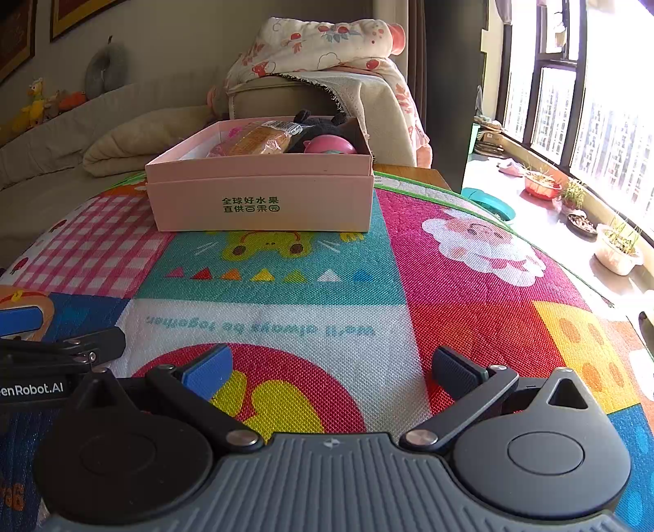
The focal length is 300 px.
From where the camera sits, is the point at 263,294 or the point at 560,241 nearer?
the point at 263,294

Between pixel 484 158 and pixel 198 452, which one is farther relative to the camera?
pixel 484 158

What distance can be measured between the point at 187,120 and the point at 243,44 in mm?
685

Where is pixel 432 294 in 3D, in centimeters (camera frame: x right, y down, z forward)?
(6.7, 1.2, 19.3)

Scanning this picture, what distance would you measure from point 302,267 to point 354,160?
0.292 ft

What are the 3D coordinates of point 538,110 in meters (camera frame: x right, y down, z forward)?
(2.011, -1.601, 2.114)

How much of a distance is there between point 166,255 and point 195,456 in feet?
0.71

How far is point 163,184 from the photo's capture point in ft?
0.74

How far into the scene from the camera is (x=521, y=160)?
7.769 ft

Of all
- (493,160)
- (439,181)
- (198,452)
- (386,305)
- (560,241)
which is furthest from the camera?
(493,160)

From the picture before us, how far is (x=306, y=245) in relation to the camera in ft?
0.78

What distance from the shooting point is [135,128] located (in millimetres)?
595

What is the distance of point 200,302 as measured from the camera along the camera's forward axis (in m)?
0.18

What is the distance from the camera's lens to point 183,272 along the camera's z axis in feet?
0.69

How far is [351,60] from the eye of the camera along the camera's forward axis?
426 mm

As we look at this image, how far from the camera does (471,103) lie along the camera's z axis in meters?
0.83

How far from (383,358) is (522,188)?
2.39 metres

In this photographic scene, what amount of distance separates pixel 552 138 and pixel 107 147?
3.10m

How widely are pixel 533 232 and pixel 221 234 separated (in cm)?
167.5

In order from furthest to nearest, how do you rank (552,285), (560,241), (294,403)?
(560,241) > (552,285) > (294,403)

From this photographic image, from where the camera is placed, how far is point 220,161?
216 millimetres

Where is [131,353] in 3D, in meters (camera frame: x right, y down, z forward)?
(-0.119, 0.046, 0.149)

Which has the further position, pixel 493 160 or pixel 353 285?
pixel 493 160
